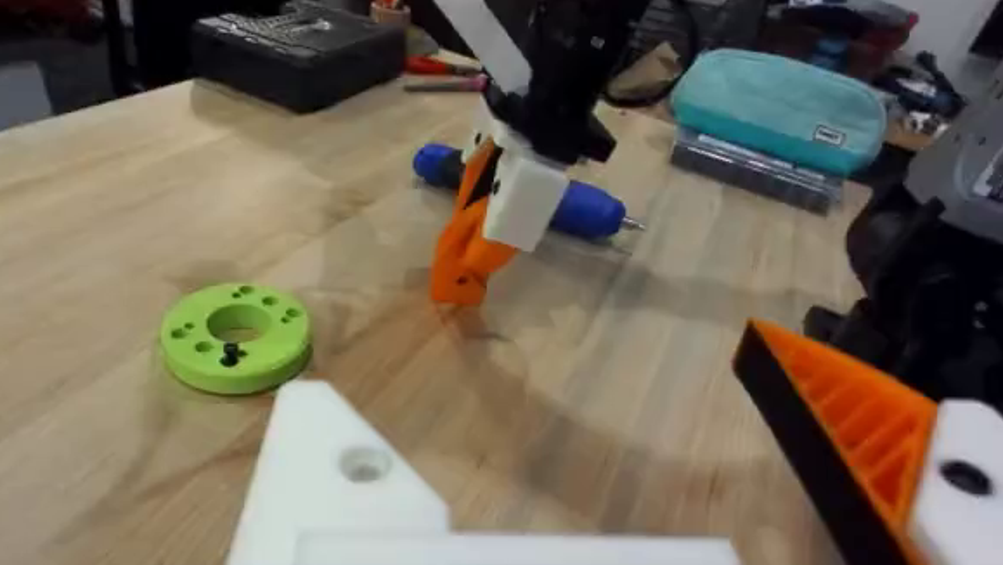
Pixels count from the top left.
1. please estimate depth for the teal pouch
~75.7cm
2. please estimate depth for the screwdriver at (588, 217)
~56.5cm
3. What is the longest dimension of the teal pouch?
~23.7cm
